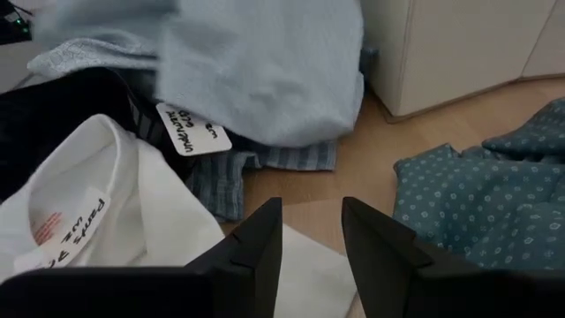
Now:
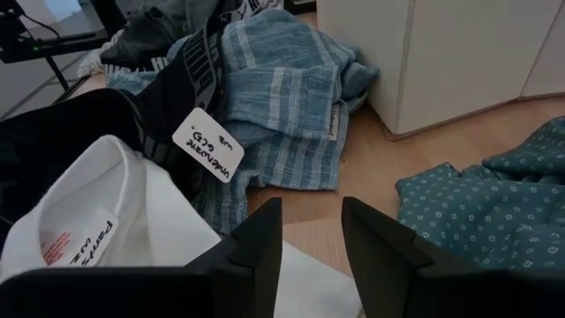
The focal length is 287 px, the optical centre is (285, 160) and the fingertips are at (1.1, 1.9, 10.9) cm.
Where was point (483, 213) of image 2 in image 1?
[483, 193]
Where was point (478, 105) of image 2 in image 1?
[477, 87]
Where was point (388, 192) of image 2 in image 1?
[387, 171]
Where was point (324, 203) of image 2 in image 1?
[322, 183]
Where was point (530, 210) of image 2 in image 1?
[530, 190]
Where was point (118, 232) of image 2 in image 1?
[110, 210]
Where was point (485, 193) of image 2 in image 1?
[485, 172]
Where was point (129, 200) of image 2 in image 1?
[121, 180]
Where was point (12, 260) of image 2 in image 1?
[2, 238]
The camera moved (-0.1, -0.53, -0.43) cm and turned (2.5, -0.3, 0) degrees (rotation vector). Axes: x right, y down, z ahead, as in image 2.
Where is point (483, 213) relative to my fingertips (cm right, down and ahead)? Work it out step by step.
Match in image 1: (483, 193)
Lens distortion: small
Without the rotation = (483, 193) rotated by (-2.5, 0.3, 0) degrees = (486, 206)
Disparity in y = 206 - 213 = -7 px, too small to triangulate
Depth by eye ≈ 17.0 cm
Right of the camera ≈ 11.9 cm
Down from the camera ≈ 3.2 cm
From the fingertips = (right, down, depth) - fingertips = (11.9, 3.2, 17.0) - (1.1, 1.9, 10.9) = (10.8, 1.3, 6.1) cm
Between the fingers? no
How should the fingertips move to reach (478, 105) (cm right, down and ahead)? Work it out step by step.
Match in image 1: (477, 87)
Lens distortion: small
Without the rotation = (477, 87) rotated by (-2.5, 0.3, 0) degrees = (477, 100)
Disparity in y = 100 - 105 = -5 px, too small to triangulate
Depth by eye ≈ 27.4 cm
Right of the camera ≈ 18.6 cm
Down from the camera ≈ -5.3 cm
From the fingertips = (right, down, depth) - fingertips = (18.6, -5.3, 27.4) - (1.1, 1.9, 10.9) = (17.5, -7.2, 16.5) cm
Between the fingers? no
